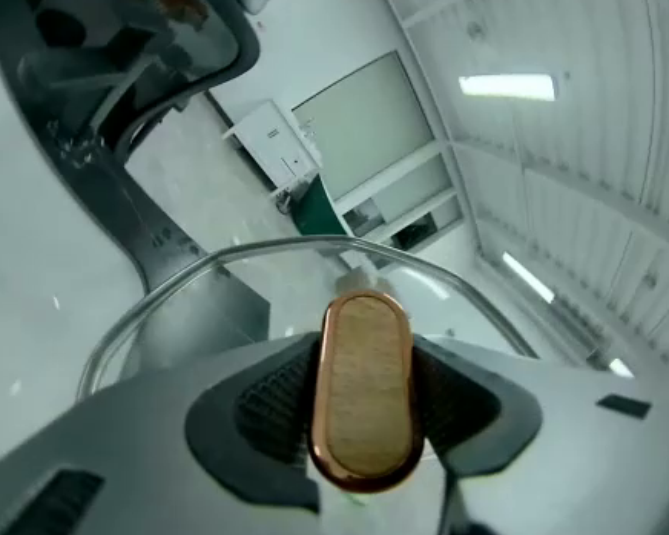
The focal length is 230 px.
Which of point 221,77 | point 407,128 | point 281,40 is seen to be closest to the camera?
point 221,77

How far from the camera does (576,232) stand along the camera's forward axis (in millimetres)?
1837

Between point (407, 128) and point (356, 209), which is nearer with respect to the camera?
point (407, 128)

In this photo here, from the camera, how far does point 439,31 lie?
1649 mm

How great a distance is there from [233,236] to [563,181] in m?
3.012

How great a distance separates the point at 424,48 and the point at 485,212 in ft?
10.147

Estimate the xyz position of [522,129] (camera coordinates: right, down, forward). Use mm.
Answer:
(1989, -1404, 1691)

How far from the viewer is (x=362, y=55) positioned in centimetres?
228.2

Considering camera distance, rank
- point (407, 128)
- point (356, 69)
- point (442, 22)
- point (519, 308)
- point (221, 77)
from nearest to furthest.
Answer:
point (221, 77)
point (442, 22)
point (356, 69)
point (407, 128)
point (519, 308)

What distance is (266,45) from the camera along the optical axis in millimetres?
2023

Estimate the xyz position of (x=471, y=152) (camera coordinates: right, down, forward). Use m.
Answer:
(2.108, -1.726, 2.883)

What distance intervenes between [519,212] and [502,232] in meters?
0.675

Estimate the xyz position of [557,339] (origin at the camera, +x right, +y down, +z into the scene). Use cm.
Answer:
(351.7, 136.3, 278.3)

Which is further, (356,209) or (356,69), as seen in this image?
(356,209)

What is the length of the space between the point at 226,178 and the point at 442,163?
339.3cm

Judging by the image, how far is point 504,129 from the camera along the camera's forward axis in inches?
77.03

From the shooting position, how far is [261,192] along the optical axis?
2.663 m

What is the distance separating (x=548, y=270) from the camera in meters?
2.610

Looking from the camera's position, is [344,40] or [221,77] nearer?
[221,77]

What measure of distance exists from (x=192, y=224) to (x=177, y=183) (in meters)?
0.336

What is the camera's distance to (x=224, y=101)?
7.845 ft

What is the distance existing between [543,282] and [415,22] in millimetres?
4167

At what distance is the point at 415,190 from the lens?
147.23 inches
